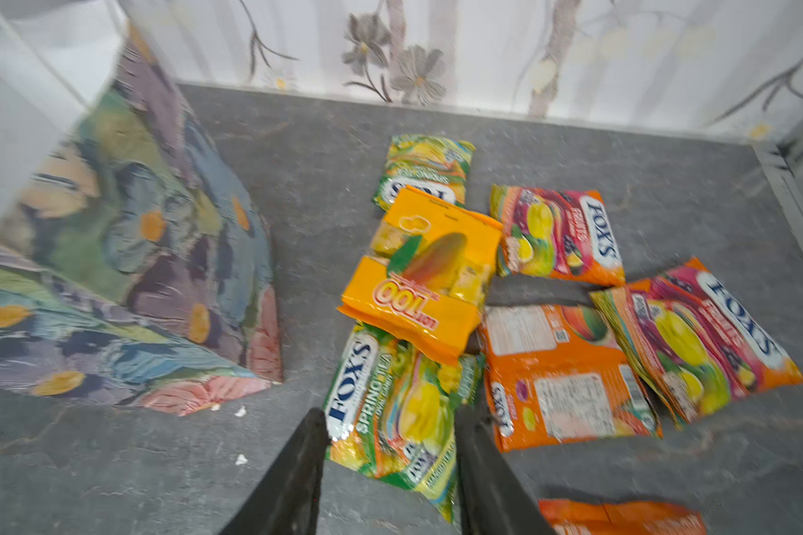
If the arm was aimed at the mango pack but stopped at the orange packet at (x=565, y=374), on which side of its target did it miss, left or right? Right.
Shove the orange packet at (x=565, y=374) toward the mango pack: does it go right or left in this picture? Left.
